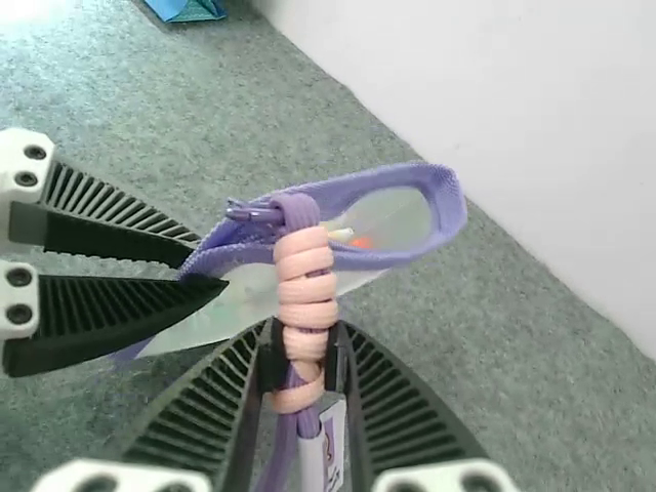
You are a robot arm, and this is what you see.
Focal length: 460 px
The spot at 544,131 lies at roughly 46 cm from the camera.
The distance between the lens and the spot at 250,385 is 10 cm.
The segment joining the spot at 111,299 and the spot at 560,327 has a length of 43 cm.
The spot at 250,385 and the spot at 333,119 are 46 cm apart.
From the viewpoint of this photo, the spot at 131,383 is 30 cm away.
